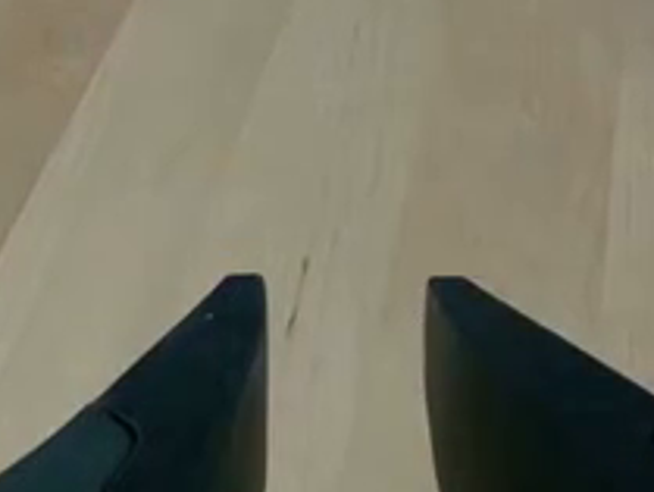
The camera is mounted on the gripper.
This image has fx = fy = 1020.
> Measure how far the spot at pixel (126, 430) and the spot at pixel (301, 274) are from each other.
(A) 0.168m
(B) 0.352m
A
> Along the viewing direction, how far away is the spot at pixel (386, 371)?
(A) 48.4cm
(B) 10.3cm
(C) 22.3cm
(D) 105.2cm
C
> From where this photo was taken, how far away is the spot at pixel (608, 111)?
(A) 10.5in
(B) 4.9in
A
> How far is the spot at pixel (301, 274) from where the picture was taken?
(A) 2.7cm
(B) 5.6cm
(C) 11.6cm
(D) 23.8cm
D
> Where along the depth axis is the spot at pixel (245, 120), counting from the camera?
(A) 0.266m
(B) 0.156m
A
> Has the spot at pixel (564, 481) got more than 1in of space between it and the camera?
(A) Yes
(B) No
A
